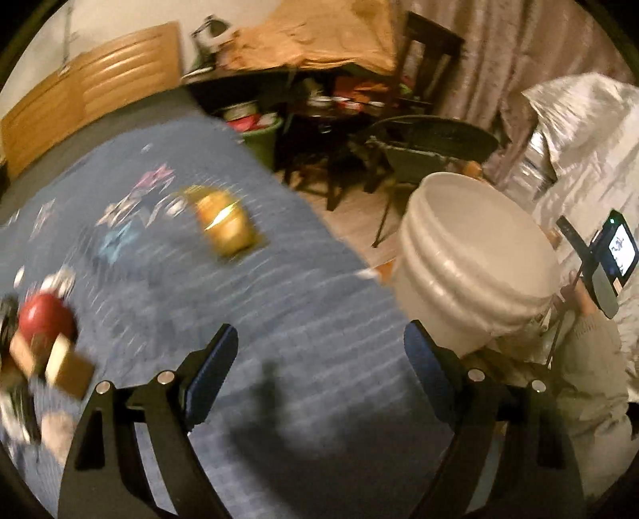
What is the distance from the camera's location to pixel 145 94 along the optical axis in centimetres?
95.2

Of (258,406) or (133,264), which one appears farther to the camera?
(133,264)

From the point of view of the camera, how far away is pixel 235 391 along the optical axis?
0.14 m

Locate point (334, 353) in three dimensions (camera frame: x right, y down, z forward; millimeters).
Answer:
(9, 62, 162)

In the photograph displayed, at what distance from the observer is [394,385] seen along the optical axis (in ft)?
0.50

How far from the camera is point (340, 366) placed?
156 mm

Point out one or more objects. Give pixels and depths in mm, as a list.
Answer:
- blue bedspread (248,319): 173 mm
- crumpled yellow wrapper (227,225): 210 mm

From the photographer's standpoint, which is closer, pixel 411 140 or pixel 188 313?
pixel 188 313

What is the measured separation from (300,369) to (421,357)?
0.09m

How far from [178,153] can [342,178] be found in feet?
3.51

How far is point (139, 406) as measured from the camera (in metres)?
0.05

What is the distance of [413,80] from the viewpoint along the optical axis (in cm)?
87.4

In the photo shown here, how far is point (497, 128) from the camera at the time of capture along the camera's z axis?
2.636 ft

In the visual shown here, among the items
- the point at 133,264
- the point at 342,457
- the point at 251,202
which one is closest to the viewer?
the point at 342,457

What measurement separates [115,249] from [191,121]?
50.5 centimetres

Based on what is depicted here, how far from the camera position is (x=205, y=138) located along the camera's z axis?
435mm

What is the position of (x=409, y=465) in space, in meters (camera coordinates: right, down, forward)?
(0.059, 0.134, 0.115)

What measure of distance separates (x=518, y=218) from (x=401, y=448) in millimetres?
353
